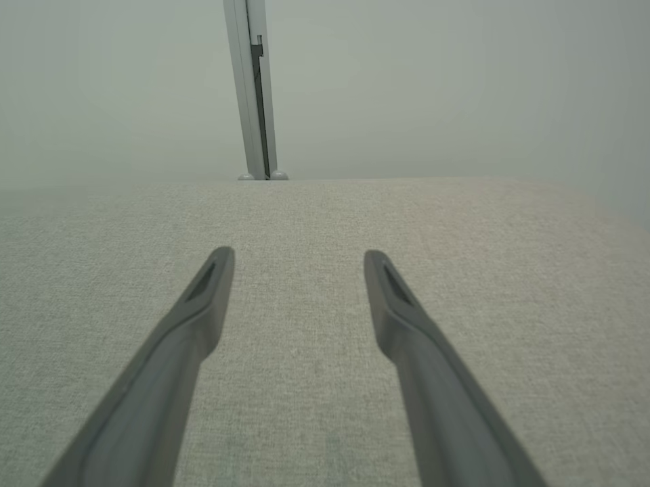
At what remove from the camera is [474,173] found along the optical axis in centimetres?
70.8

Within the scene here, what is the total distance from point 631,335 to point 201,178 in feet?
2.338

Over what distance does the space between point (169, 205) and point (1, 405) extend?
23.2 cm

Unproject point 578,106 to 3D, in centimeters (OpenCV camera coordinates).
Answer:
(46.7, -25.3, 62.1)

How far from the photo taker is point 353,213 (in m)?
0.334

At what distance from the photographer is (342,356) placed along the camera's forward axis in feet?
0.650

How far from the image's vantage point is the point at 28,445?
0.152 m

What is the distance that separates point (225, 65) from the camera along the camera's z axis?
589 mm

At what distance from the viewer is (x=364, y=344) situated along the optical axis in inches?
8.09

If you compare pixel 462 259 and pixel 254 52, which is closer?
pixel 462 259

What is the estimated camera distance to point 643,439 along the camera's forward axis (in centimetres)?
16.7

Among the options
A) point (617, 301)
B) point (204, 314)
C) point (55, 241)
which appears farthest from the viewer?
point (55, 241)

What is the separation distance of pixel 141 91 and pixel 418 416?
0.737m

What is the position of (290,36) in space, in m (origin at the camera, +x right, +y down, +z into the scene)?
(-0.062, -0.368, 0.575)

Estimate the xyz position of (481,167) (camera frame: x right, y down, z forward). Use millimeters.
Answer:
(322, -158, 699)

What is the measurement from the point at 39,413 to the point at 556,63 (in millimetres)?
811

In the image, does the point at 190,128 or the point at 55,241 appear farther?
the point at 190,128

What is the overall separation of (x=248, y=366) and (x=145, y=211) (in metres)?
0.239

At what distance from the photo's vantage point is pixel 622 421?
17.4cm

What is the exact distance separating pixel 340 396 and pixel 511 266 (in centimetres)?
17.7

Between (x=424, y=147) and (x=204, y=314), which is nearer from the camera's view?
(x=204, y=314)

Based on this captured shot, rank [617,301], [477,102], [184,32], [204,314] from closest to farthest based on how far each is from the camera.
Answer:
[204,314] → [617,301] → [184,32] → [477,102]

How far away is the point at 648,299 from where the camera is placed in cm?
24.8
